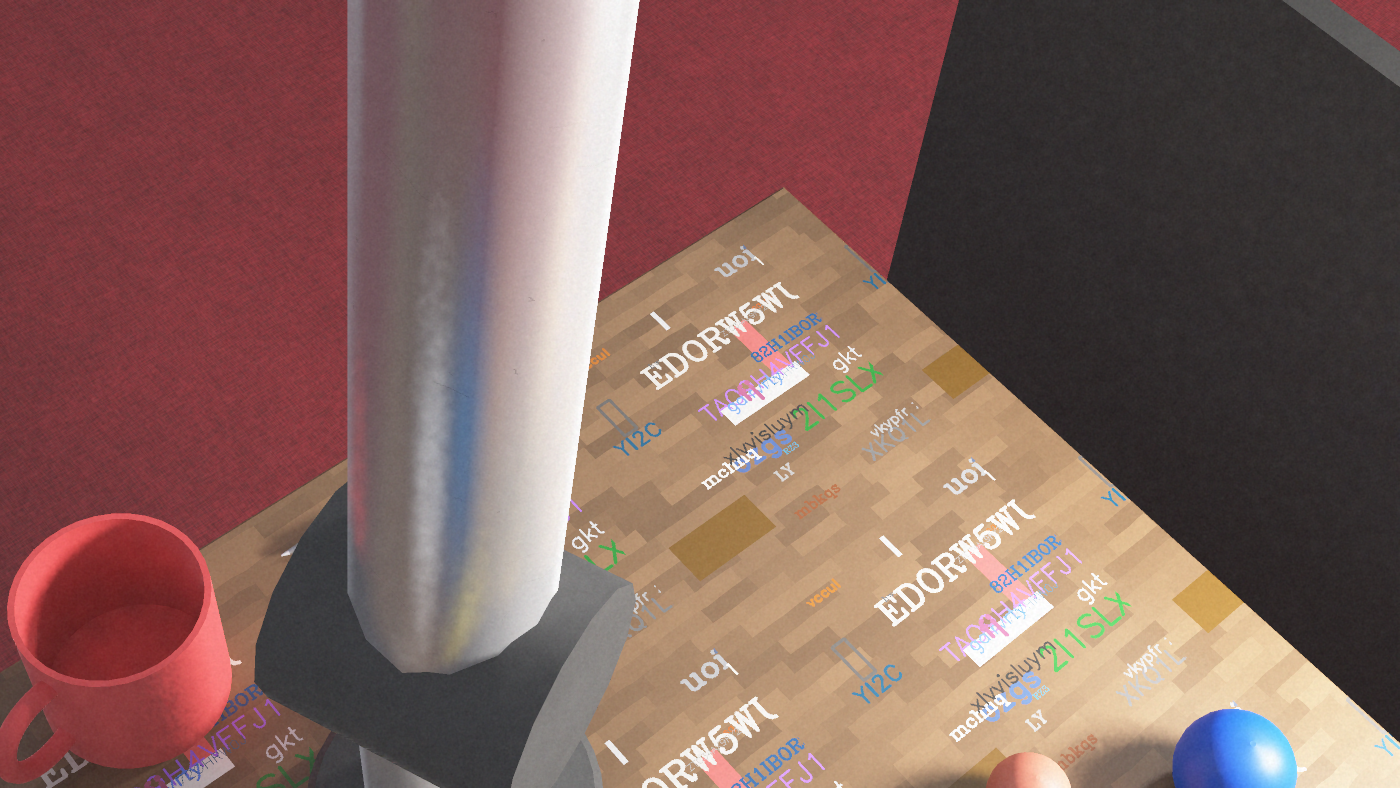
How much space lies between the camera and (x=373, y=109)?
524 mm

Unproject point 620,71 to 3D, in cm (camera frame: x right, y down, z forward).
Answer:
(-2.1, -8.7, 53.0)

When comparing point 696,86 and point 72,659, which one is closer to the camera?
point 72,659

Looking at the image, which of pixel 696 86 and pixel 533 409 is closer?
pixel 533 409

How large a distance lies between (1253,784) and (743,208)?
3.890 ft

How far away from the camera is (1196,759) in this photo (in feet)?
2.981

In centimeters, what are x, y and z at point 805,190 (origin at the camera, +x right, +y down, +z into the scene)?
(10.9, -20.9, 202.6)

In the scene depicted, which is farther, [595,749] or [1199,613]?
[1199,613]

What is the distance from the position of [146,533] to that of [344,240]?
106.5 centimetres

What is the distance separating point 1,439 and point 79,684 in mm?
1003

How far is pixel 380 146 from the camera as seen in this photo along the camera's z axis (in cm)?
53.2

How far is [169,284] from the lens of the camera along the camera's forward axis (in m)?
1.889

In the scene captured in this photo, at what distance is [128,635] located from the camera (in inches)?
37.17

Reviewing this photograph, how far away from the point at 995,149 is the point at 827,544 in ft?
1.071

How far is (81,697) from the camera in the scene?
0.851 meters

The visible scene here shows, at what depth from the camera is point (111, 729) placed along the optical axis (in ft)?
2.874

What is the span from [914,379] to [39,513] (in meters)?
0.964

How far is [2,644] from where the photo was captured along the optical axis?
5.436ft

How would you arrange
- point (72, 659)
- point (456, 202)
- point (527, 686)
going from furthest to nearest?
point (72, 659)
point (527, 686)
point (456, 202)

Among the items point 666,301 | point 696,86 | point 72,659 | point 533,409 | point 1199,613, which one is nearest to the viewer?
point 533,409

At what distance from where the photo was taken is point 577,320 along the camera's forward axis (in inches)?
23.32

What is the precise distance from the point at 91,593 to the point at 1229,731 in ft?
1.757

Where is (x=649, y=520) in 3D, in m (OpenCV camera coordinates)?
(-0.026, 0.065, 1.011)
